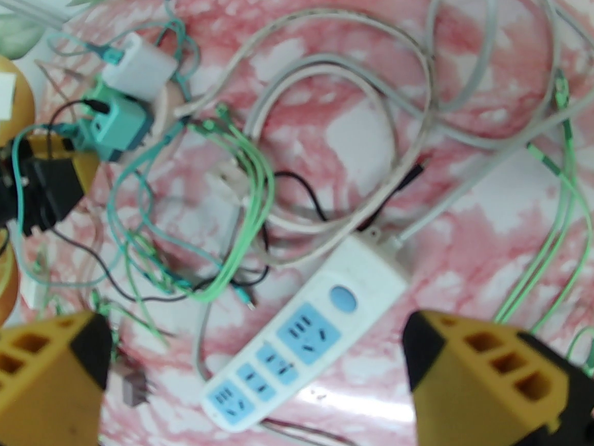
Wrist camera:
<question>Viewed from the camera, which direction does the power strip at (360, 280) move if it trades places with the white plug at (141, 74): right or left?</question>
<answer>left</answer>
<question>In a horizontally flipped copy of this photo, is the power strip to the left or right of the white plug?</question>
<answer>left</answer>
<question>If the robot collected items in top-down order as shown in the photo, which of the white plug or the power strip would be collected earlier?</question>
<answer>the white plug</answer>
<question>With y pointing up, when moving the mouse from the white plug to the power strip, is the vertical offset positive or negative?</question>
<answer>negative</answer>
